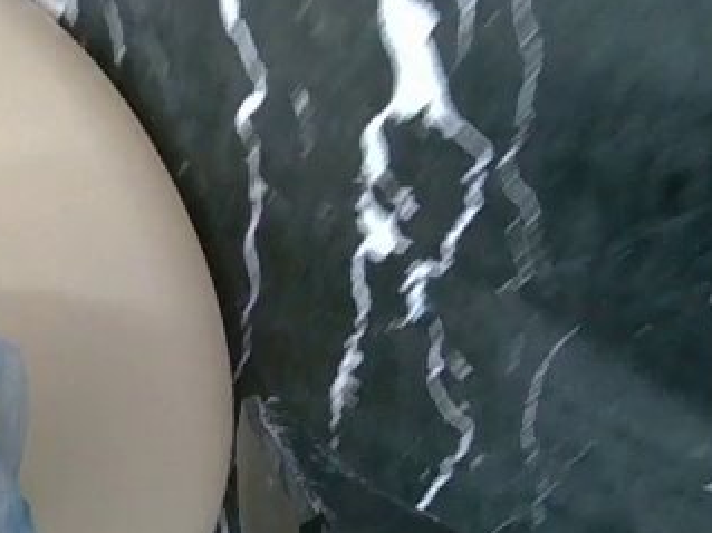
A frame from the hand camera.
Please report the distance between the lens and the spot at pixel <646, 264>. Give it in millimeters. About 165 millimeters from the camera.
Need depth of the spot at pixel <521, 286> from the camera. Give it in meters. Estimated at 0.178 meters.
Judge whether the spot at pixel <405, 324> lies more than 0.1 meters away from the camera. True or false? True
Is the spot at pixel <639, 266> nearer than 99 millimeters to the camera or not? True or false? False
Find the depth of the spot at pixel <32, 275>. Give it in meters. 0.175 meters from the camera.
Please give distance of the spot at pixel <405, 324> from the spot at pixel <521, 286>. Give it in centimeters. About 2.6 centimeters.
